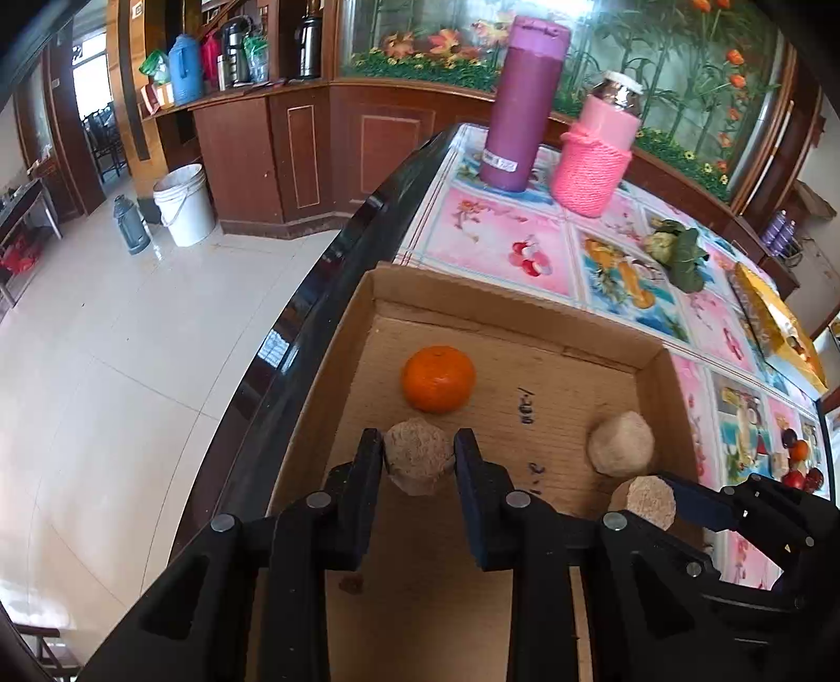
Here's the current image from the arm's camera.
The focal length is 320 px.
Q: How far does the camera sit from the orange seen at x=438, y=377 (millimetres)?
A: About 149 mm.
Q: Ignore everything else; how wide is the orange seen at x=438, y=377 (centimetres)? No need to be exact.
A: Something like 4 cm.
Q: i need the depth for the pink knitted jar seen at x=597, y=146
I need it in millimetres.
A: The pink knitted jar seen at x=597, y=146 sits about 253 mm away.
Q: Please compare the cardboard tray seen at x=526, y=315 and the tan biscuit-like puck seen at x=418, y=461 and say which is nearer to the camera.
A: Looks like the tan biscuit-like puck.
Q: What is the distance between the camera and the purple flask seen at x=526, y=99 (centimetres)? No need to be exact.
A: About 24 cm from the camera.
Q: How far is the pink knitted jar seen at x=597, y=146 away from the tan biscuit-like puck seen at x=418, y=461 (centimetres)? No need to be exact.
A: approx 35 cm
